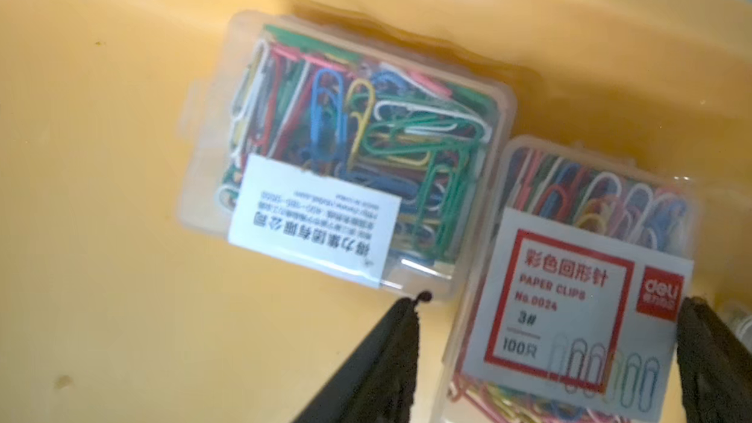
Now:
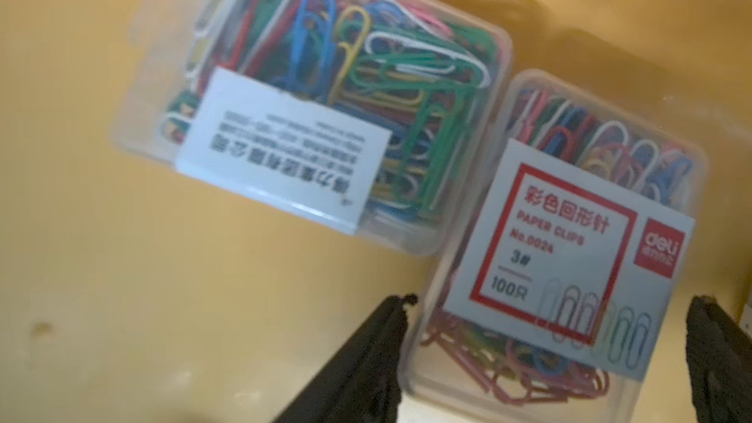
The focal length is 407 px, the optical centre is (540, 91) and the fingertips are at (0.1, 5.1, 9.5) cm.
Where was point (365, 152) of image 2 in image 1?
[380, 218]
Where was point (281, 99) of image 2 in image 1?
[305, 177]
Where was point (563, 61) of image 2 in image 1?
[557, 113]
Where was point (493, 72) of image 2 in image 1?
[492, 129]
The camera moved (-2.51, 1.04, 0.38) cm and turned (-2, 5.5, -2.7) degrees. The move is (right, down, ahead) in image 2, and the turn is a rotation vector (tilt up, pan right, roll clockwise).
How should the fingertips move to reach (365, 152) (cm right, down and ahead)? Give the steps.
Match in image 1: (380, 218)
Lens distortion: small
Without the rotation = (380, 218) rotated by (2, -5.5, 2.7) degrees = (329, 199)
Disparity in y = 199 - 152 = 47 px
Pixels from centre = 199 - 91 = 108 px
Depth = (focal length × move down - pixels from centre × move ahead) / disparity = (407 × 1.04 - 108 × 0.38) / 47 = (423.28 - 41.04) / 47 = 382.24 / 47 = 8.1 cm
Right of the camera = (x - centre x) × depth / focal length = (365 - 540) × 8.1 / 407 = -3.5 cm
Down from the camera = (y - centre y) × depth / focal length = (152 - 91) × 8.1 / 407 = 1.2 cm
From the fingertips = (right, down, depth) - fingertips = (-3.5, 1.2, 8.1) - (0.1, 5.1, 9.5) = (-3.6, -3.9, -1.4) cm
Would closing now pinch that exact spot? no
